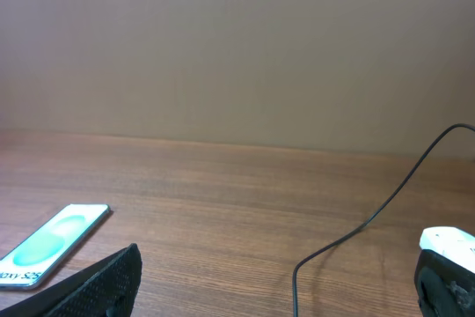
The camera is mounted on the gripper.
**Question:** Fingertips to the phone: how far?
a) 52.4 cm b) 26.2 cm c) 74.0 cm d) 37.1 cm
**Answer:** d

